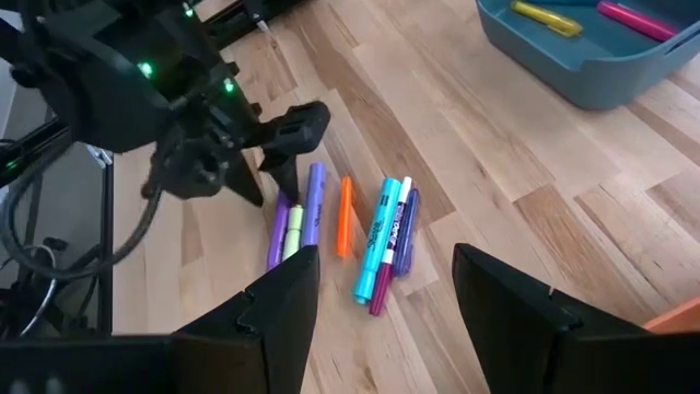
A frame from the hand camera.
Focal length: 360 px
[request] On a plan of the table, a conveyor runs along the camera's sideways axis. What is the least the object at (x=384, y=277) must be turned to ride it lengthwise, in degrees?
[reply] 73
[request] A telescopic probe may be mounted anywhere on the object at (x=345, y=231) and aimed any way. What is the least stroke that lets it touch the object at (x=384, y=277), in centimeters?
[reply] 4
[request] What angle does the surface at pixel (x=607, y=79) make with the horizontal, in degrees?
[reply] 77
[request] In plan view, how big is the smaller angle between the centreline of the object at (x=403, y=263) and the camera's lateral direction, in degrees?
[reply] 75
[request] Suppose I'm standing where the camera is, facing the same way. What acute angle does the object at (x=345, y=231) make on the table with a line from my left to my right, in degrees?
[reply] 86
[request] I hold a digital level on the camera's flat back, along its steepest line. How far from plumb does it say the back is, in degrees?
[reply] 56
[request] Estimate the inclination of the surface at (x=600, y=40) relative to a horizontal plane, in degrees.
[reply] 2
